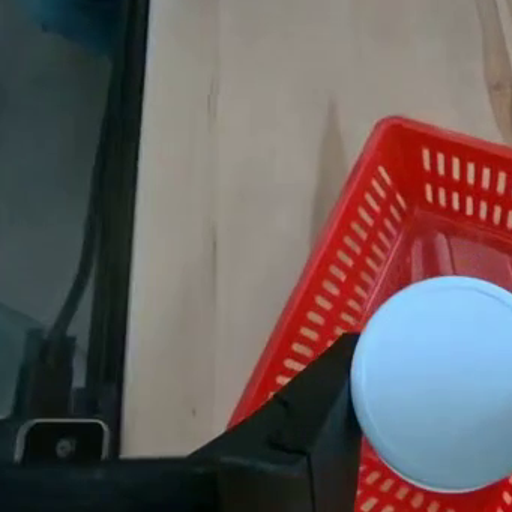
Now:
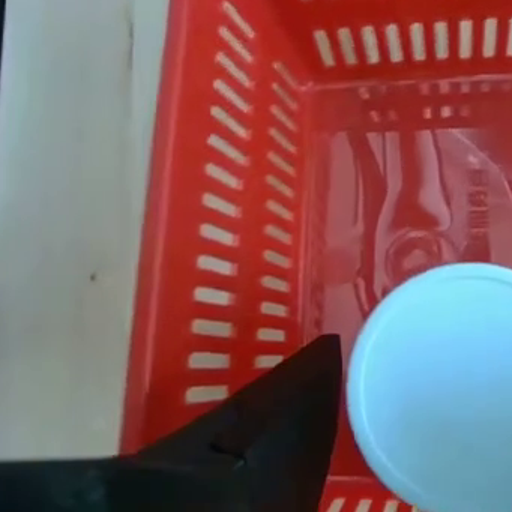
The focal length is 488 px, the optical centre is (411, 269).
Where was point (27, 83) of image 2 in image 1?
[148, 279]
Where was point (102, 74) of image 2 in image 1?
[196, 272]
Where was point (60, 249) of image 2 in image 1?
[172, 392]
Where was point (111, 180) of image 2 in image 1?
[204, 345]
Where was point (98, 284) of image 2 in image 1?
[197, 416]
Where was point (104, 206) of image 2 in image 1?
[200, 362]
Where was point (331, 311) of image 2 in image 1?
hidden
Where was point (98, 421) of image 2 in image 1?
hidden
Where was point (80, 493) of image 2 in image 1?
on the gripper
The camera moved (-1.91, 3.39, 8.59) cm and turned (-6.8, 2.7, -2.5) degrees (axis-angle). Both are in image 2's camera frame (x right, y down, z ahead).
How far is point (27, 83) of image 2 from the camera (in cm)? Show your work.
Match in image 1: (148, 279)
Lens distortion: too large to triangulate
Depth ≈ 17.2 cm
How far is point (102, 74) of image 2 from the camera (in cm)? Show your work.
Match in image 1: (196, 272)
Lens distortion: small
Without the rotation = (196, 272) rotated by (6.8, -2.7, 2.5) degrees = (168, 203)
Parallax in y = 203 − 74 = 129 px
Pixels from centre = 203 − 269 = -66 px
Depth = (focal length × move down − pixels from centre × move ahead) ÷ parallax = (488 × 3.39 − (-66) × 8.59) ÷ 129 = (1654.32 − (-566.94)) ÷ 129 = 2221.26 ÷ 129 = 17.2 cm
